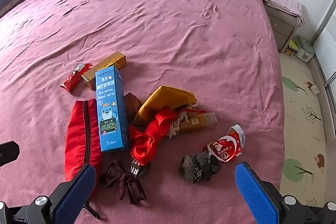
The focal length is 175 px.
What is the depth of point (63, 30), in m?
0.572
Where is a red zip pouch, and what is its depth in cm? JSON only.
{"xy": [81, 137], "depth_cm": 32.4}
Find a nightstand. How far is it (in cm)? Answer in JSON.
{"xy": [282, 15], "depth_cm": 111.4}
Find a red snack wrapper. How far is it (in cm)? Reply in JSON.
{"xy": [72, 79], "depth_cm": 41.3}
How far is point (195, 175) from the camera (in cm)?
28.8
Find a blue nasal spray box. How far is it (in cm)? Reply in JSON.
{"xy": [110, 108], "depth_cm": 31.7}
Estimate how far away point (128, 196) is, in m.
0.295
